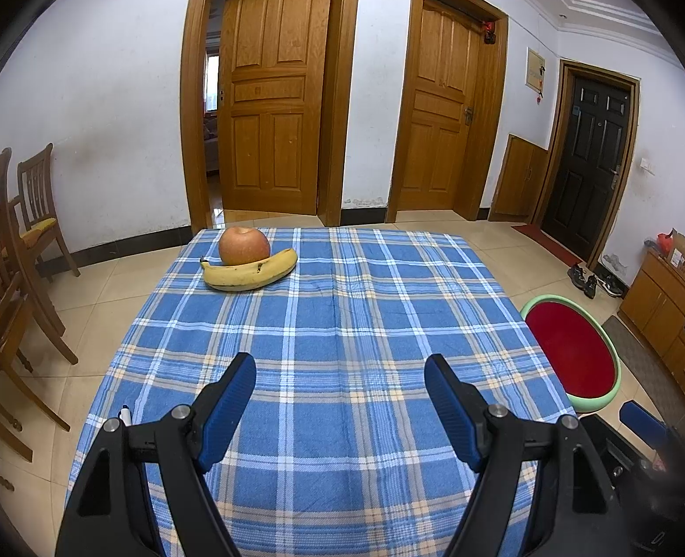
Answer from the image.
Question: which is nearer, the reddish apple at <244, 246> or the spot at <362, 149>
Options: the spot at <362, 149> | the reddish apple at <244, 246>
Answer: the reddish apple at <244, 246>

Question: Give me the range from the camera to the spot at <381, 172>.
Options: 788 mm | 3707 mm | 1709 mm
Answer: 1709 mm

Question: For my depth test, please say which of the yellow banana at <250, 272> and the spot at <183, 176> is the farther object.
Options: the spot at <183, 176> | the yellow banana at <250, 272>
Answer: the spot at <183, 176>

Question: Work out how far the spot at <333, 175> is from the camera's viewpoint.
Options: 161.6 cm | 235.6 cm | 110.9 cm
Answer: 161.6 cm

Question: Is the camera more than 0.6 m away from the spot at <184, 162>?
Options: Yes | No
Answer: Yes

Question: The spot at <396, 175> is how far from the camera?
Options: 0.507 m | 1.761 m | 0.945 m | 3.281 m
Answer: 1.761 m

